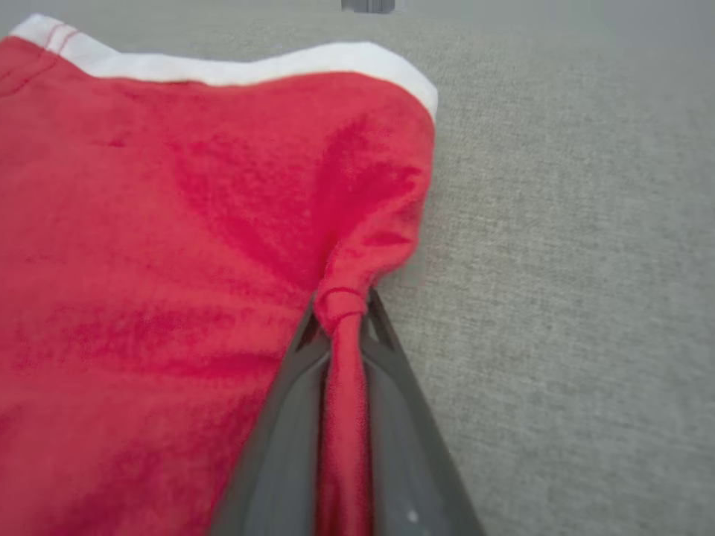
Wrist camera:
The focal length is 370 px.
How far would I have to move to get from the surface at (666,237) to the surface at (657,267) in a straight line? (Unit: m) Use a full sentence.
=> The surface at (666,237) and the surface at (657,267) sit about 0.014 m from each other.
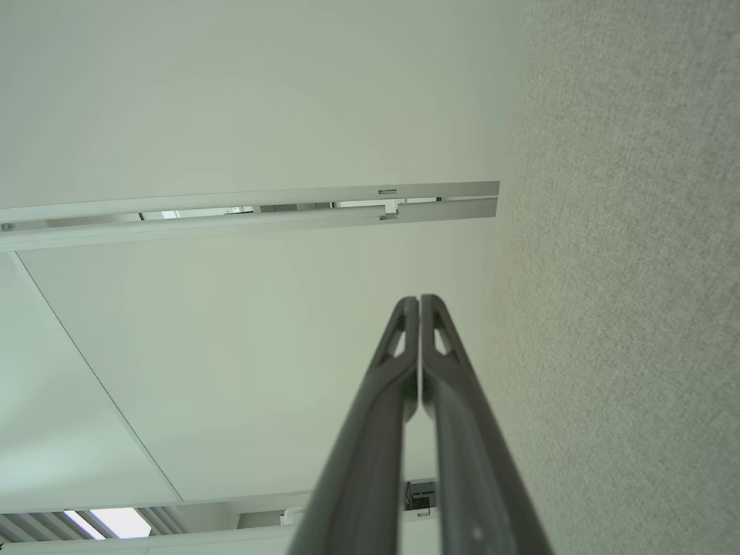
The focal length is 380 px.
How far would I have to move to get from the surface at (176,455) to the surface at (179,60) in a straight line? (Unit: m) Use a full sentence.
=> The surface at (176,455) and the surface at (179,60) sit about 1.088 m from each other.
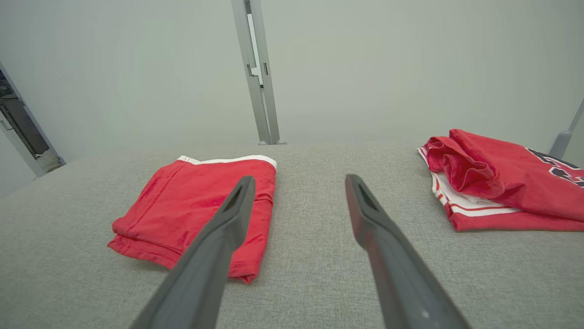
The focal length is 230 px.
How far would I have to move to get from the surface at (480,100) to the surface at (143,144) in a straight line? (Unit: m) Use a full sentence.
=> The surface at (480,100) and the surface at (143,144) sit about 1.211 m from each other.
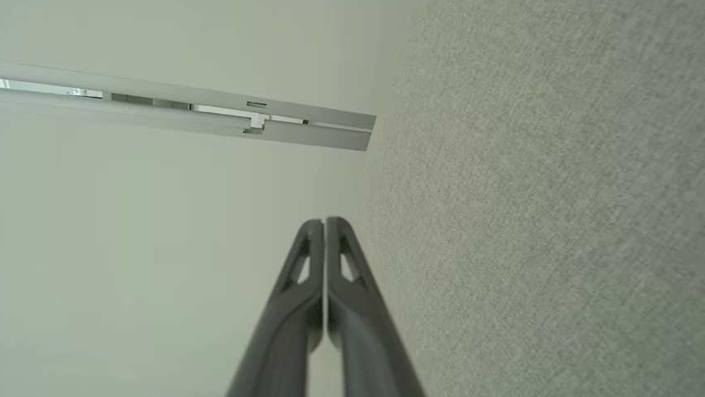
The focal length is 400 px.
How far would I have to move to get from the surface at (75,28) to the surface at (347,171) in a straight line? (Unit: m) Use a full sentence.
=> The surface at (75,28) and the surface at (347,171) sit about 0.538 m from each other.
